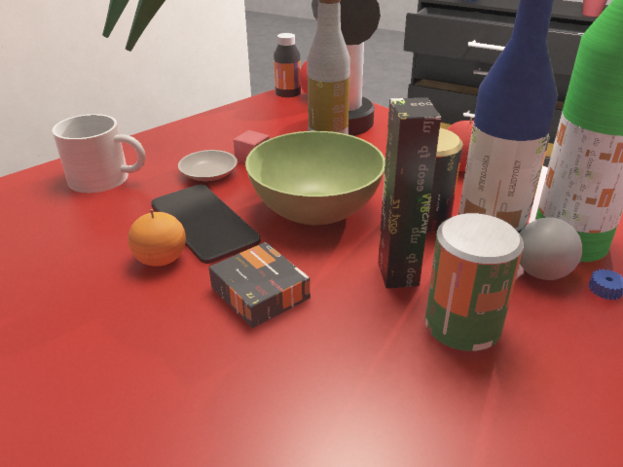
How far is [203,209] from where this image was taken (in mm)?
716

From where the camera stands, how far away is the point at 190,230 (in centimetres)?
67.9

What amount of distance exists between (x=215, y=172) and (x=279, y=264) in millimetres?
263

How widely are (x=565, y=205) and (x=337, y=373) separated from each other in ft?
1.025

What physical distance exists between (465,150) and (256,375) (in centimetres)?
43.5

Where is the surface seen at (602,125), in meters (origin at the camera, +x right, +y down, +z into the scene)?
(0.283, -0.105, 0.547)

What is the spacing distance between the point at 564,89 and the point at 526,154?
142.7 cm

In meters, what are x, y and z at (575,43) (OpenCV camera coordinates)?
(0.744, -0.536, 1.580)

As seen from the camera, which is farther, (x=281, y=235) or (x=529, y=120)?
(x=281, y=235)

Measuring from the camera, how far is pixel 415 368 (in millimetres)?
509

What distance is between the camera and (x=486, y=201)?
23.49 inches

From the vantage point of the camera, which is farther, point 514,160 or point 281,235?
point 281,235

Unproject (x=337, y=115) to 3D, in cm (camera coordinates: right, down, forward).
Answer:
(3.7, -16.9, 81.3)

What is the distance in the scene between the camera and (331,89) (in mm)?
789

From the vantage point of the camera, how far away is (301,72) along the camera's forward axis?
1004mm

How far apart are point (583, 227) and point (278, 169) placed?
376 mm

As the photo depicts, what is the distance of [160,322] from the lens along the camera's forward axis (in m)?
0.563

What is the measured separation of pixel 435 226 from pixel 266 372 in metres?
0.282

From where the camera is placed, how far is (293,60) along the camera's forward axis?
1.009 m

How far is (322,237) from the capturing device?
2.224ft
